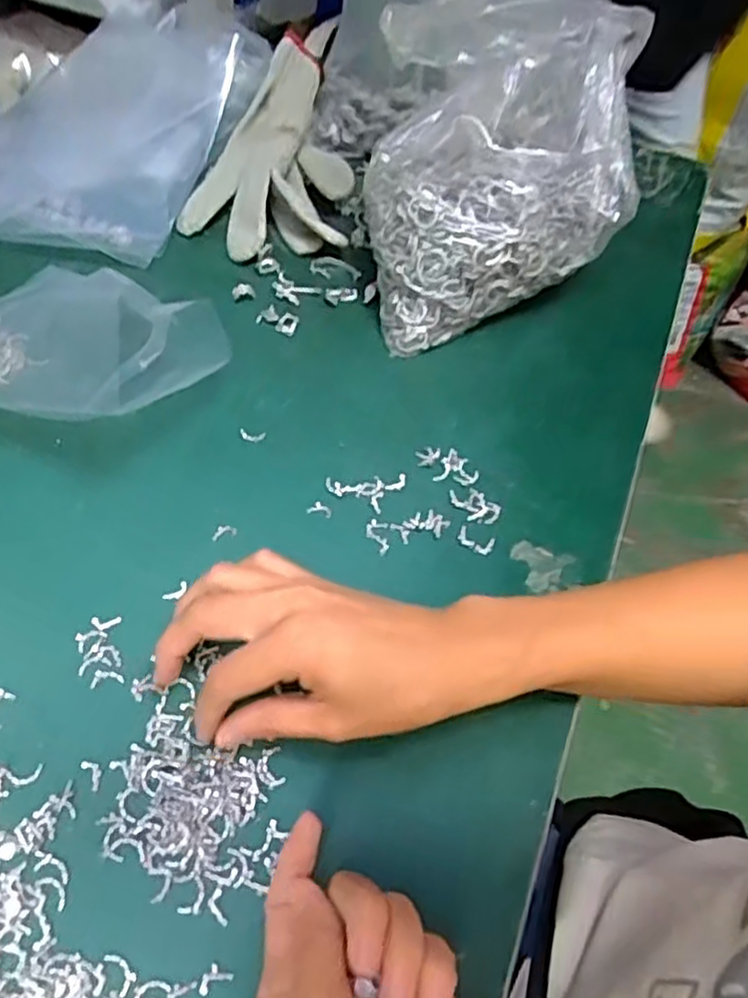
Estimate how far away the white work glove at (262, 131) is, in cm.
54.5
